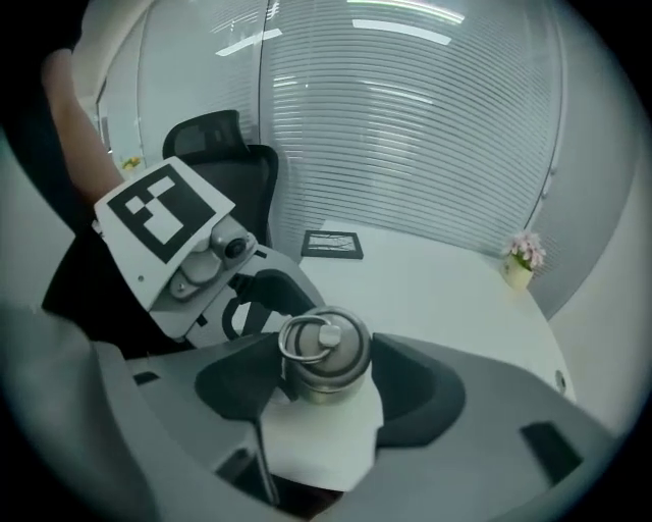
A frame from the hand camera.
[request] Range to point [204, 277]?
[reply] 0.088 m
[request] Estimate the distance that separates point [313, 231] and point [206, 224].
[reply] 0.365 m
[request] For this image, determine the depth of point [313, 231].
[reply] 0.448 m
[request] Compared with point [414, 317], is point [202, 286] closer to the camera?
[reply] yes
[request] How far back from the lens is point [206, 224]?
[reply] 0.090 m
